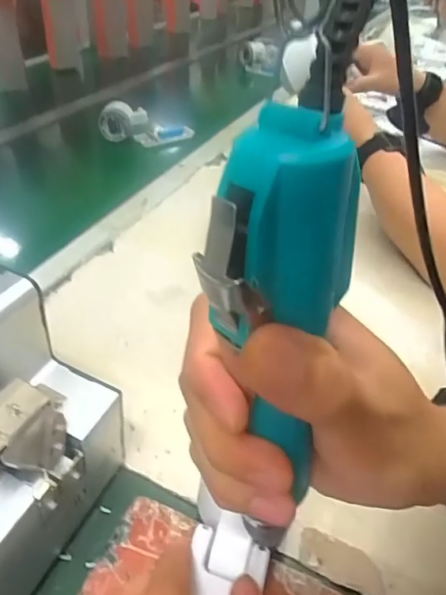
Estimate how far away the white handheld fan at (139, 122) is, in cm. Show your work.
Endpoints: (102, 108), (191, 138)
Real span ~ 16.6 cm
Span in pixels = sqrt((191 - 102)**2 + (138 - 108)**2) = 94 px
Focal length ~ 480 px
Depth = focal length * real span / span in pixels = 480 * 16.6 / 94 = 84.8 cm
